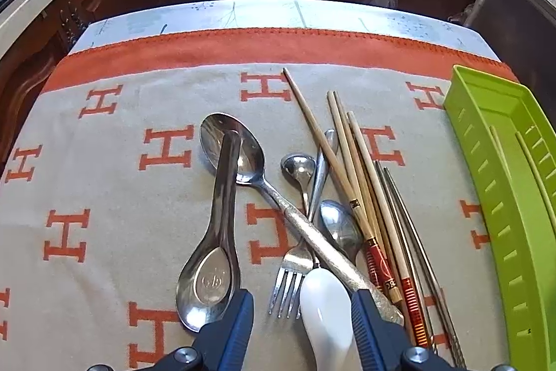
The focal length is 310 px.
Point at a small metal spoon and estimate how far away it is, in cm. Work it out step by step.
Pixel: (340, 227)
Edge pixels: (320, 204), (361, 247)
Size in the image = sqrt((361 - 320)^2 + (247 - 204)^2) = 59 px
Actual size: about 4.2 cm
Depth = focal length * actual size / size in the image = 310 * 4.2 / 59 = 22.1 cm
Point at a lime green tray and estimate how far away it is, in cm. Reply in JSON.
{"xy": [486, 108], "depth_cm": 29.9}
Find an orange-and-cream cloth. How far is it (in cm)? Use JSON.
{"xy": [100, 213], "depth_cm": 20.0}
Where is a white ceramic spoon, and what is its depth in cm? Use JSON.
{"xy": [324, 297], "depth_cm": 17.2}
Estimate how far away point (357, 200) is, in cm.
21.6
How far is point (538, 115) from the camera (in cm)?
25.7
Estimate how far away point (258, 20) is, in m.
0.339
